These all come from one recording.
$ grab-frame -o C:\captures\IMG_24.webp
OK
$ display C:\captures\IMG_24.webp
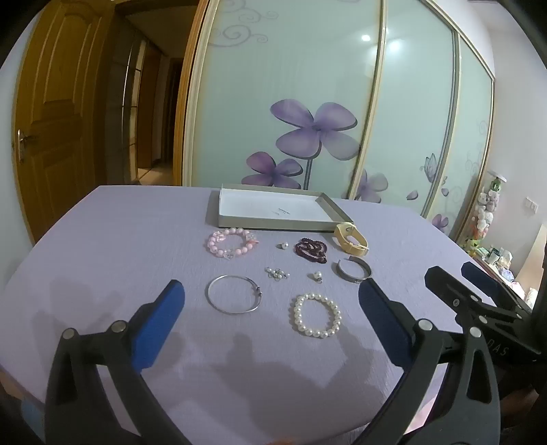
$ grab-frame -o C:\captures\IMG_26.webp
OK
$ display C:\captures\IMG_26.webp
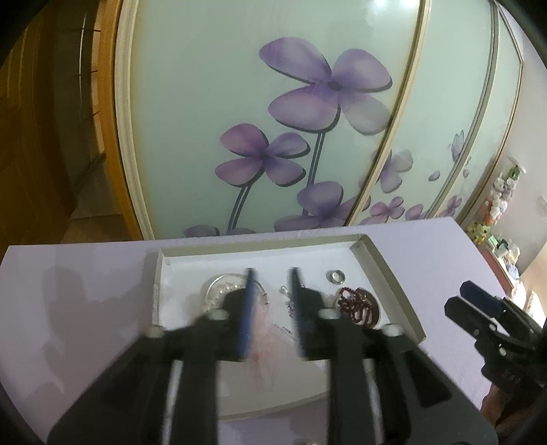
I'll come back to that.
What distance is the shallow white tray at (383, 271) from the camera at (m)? 0.268
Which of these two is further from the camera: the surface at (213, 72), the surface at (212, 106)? surface at (212, 106)
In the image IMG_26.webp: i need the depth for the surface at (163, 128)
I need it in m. 0.436
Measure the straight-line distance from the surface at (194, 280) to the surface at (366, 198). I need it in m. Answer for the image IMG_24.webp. 1.123
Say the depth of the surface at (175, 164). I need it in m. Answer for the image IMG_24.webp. 0.790
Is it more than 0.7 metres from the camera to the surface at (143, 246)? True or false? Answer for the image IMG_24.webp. False
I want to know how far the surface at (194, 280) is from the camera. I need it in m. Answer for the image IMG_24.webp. 0.266
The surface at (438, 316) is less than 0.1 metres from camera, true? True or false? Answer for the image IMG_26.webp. False
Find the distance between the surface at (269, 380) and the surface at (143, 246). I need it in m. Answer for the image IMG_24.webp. 0.277
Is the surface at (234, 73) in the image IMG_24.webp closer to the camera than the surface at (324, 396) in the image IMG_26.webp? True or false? False
